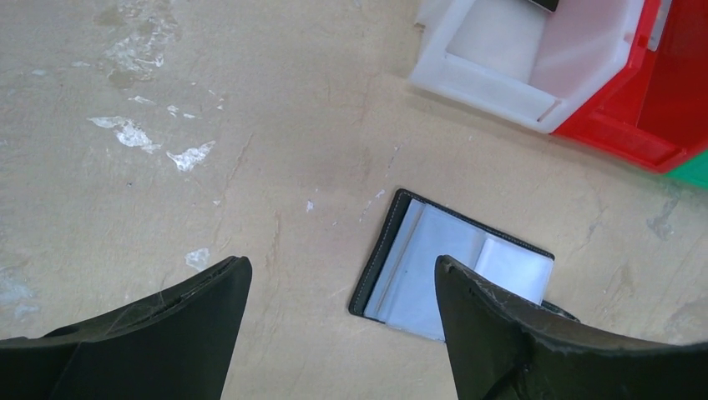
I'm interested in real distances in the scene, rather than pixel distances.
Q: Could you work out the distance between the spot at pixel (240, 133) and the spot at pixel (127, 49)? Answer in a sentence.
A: As the crow flies, the spot at pixel (240, 133) to the spot at pixel (127, 49) is 0.084 metres.
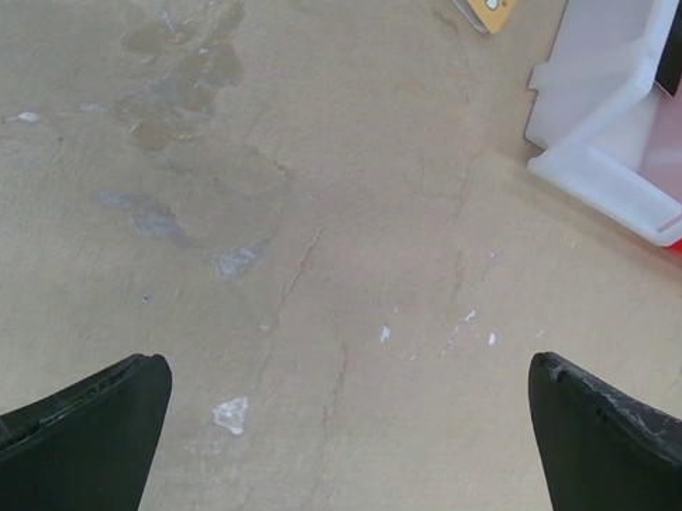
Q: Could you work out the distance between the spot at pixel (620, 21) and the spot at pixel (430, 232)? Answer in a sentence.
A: As the crow flies, the spot at pixel (620, 21) to the spot at pixel (430, 232) is 0.140 metres.
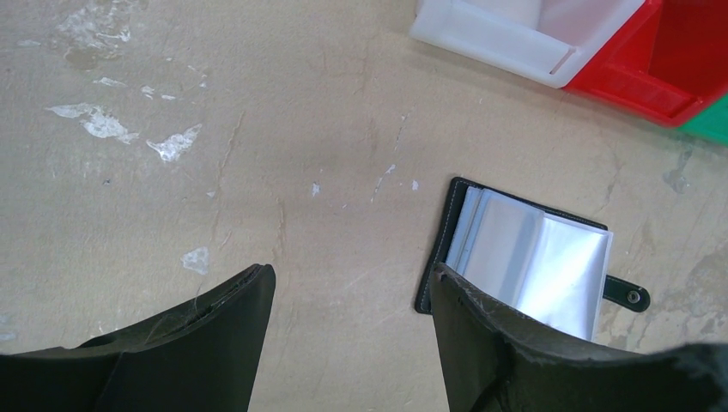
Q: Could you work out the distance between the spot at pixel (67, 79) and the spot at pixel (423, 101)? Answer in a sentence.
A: As the crow flies, the spot at pixel (67, 79) to the spot at pixel (423, 101) is 0.211 metres.
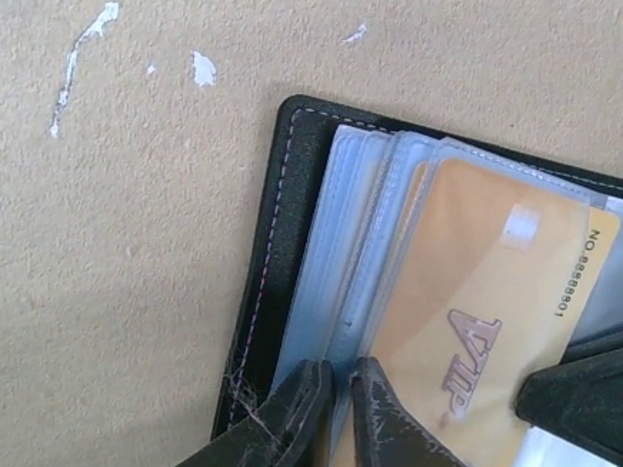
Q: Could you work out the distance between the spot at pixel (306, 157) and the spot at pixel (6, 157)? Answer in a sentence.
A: As the crow flies, the spot at pixel (306, 157) to the spot at pixel (6, 157) is 0.063 metres.
